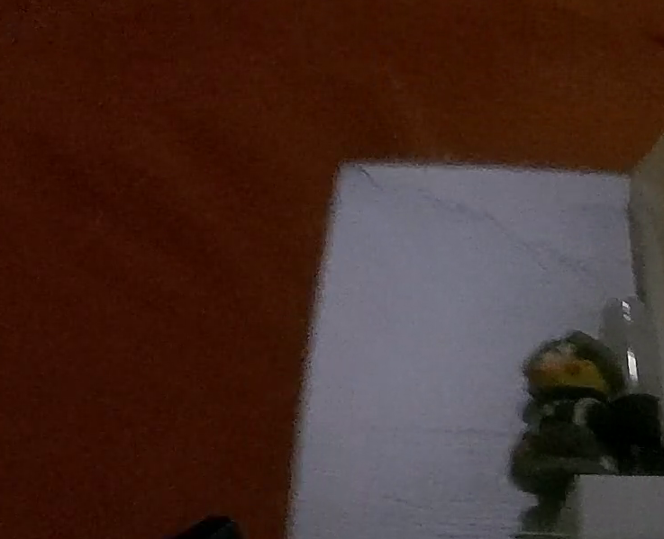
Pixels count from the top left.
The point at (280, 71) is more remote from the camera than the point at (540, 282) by 15.6 centimetres.
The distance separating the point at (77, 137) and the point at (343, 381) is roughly 28.4 centimetres.
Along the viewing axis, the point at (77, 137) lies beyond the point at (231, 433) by 14.3 centimetres.
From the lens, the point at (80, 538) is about 27.4 centimetres away.
